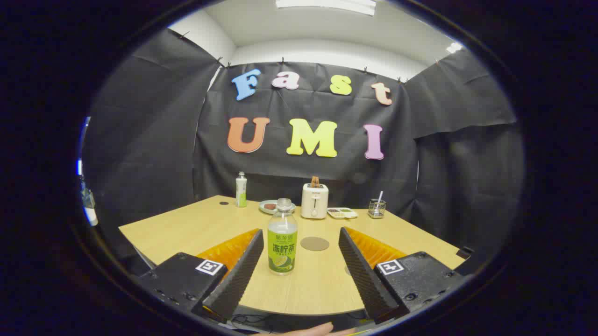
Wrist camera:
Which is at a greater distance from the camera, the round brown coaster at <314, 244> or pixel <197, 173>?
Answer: pixel <197, 173>
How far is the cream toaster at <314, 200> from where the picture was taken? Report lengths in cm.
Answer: 69.3
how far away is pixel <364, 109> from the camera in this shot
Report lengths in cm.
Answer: 101.7
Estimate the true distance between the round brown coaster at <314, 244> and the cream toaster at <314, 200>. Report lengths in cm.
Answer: 28.1
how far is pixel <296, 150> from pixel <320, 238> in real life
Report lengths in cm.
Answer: 68.2
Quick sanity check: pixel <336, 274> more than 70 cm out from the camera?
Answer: no
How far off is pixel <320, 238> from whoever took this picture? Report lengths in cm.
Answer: 48.5
